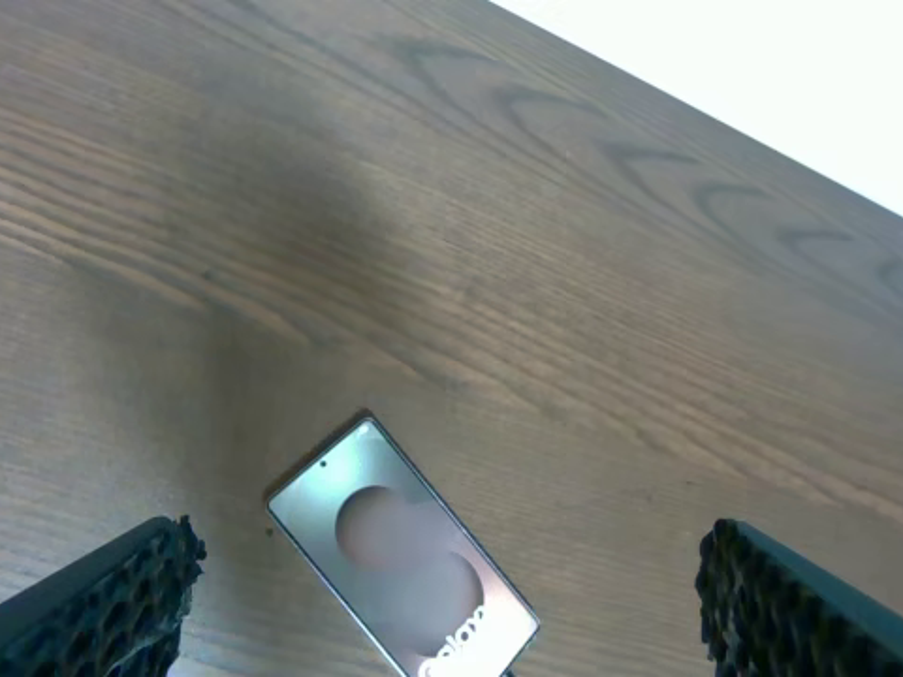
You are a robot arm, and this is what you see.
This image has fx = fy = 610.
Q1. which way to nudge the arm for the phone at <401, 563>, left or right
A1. Left.

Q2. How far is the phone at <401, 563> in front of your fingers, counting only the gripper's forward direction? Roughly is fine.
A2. 0.19 m.

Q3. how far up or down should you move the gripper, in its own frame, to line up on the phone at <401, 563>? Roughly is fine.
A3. Down: 0.20 m.

